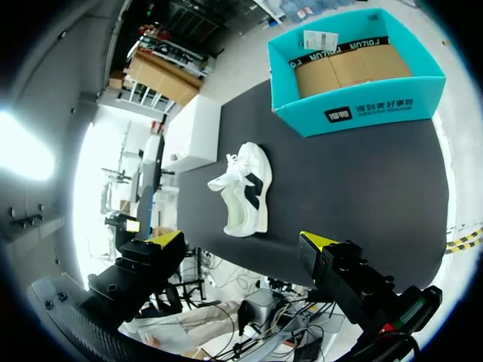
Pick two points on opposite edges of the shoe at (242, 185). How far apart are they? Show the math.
Actual size ≈ 24.5 cm
Opposite edges: (232, 154), (258, 232)
Apparent size = √((258 - 232)² + (232 - 154)²) = 82 px
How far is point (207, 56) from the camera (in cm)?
278.3
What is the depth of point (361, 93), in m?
0.19
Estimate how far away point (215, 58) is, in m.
2.91
